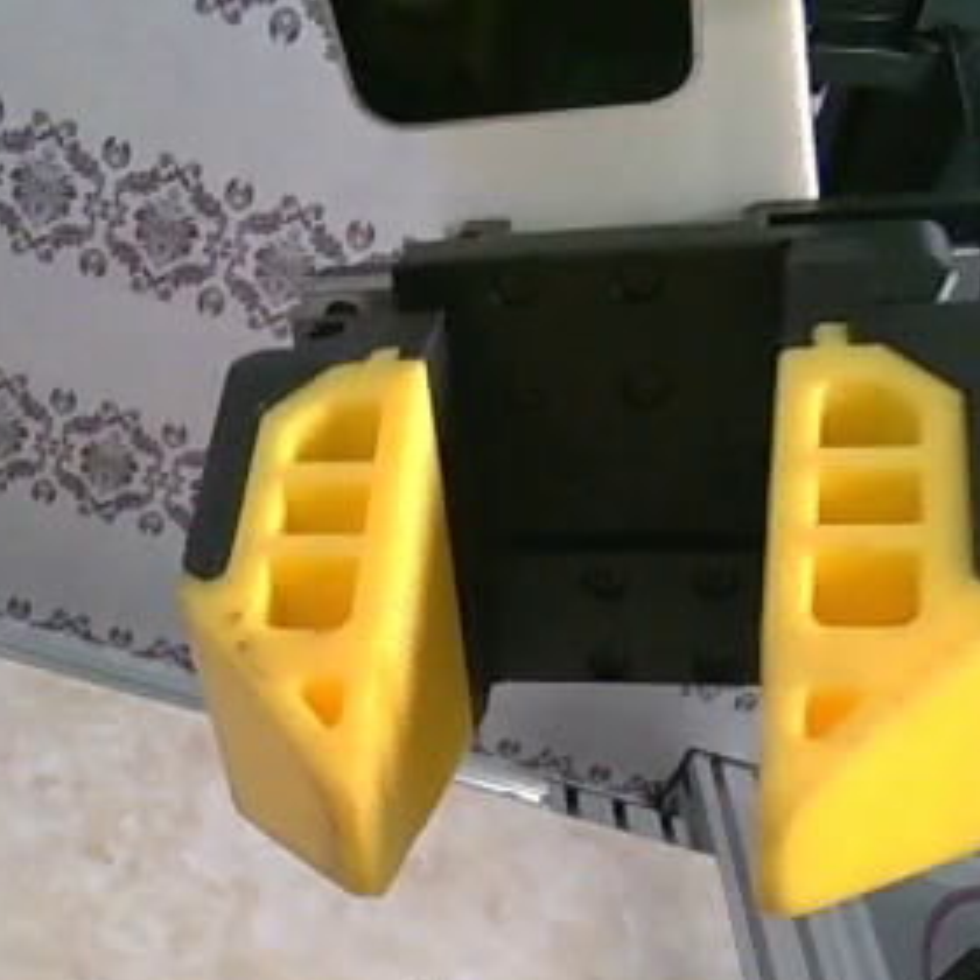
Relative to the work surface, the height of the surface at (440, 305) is 38 centimetres.
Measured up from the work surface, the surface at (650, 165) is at 41 centimetres.
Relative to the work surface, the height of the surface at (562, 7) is 42 centimetres.
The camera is 45 centimetres above the work surface.
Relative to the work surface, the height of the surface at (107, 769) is 0 centimetres.
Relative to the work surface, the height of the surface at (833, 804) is 38 centimetres.
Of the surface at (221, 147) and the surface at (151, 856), the surface at (221, 147) is higher.
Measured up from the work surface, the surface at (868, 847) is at 37 centimetres.
